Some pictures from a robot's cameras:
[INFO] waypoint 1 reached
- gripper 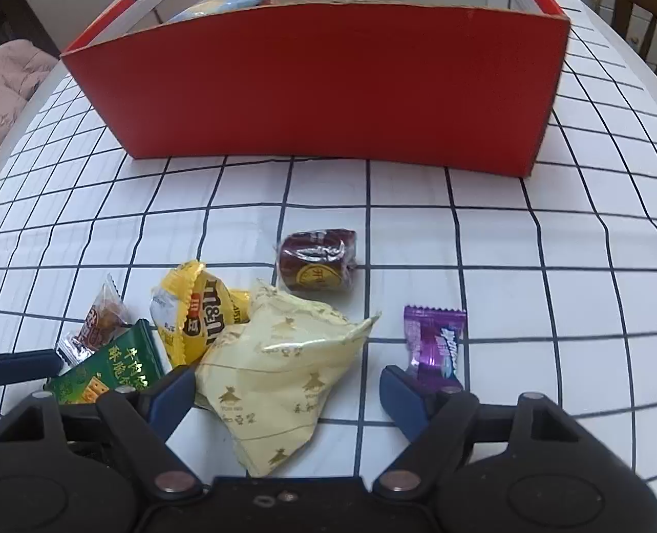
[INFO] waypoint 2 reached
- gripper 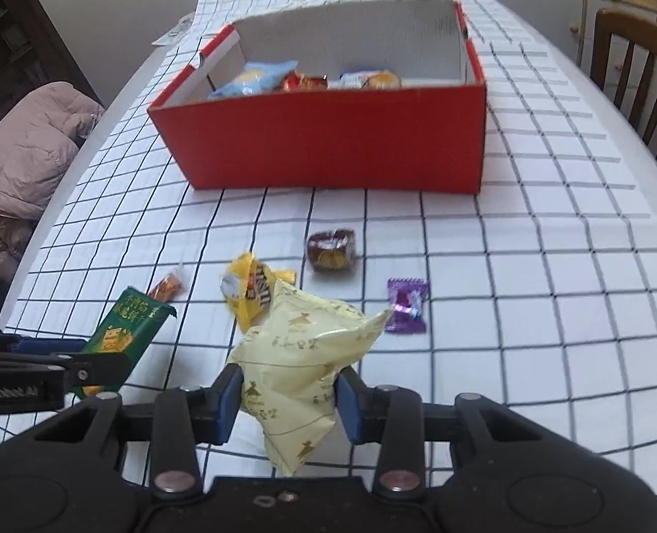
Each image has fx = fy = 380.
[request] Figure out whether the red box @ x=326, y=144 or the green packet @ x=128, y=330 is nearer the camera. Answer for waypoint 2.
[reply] The green packet
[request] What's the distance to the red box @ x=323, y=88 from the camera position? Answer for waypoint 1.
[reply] Roughly 7.1 inches
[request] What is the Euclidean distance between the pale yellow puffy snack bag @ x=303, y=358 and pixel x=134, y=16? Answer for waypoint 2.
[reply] Roughly 52.4 inches
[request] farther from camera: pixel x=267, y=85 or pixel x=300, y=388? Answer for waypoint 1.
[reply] Pixel x=267, y=85
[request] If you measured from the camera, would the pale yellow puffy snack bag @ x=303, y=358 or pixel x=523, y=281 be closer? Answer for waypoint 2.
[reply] The pale yellow puffy snack bag @ x=303, y=358
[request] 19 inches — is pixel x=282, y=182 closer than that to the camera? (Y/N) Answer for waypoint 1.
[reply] Y
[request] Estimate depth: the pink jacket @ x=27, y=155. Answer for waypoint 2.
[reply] Roughly 31.4 inches
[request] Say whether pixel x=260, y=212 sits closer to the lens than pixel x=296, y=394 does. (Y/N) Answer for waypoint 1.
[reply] N
